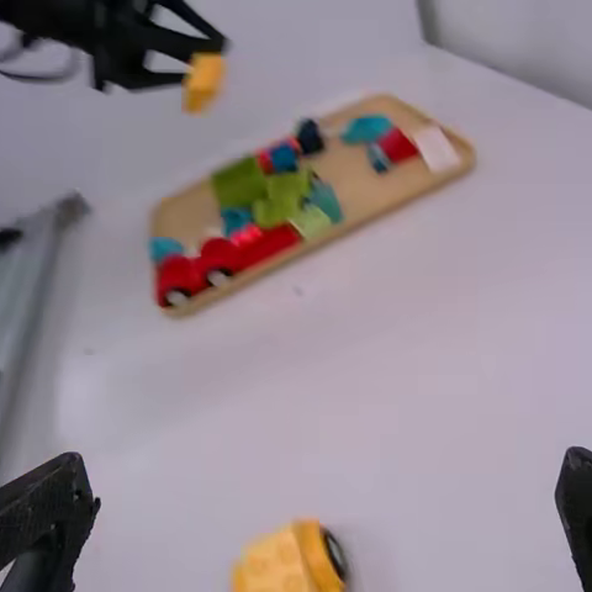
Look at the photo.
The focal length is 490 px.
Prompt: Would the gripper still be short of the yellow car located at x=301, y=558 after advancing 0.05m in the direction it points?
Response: yes

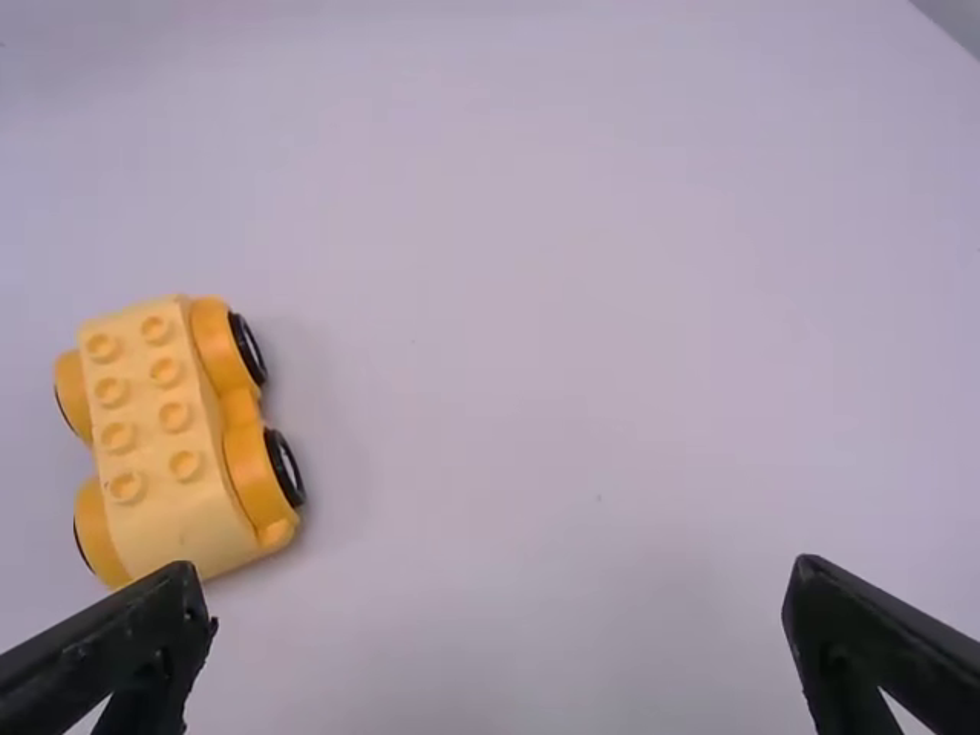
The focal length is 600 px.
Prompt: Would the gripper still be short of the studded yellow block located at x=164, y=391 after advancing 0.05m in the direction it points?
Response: yes

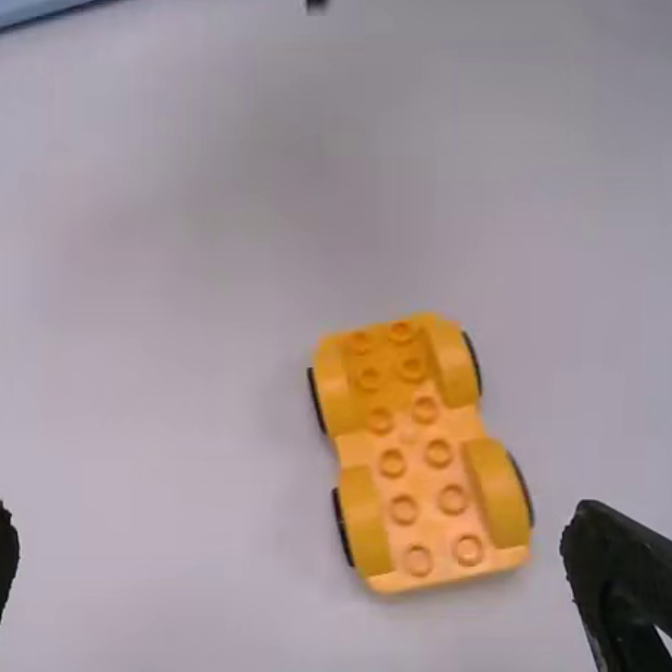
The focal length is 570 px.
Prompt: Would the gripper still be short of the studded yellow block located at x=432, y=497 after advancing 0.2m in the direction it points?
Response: no

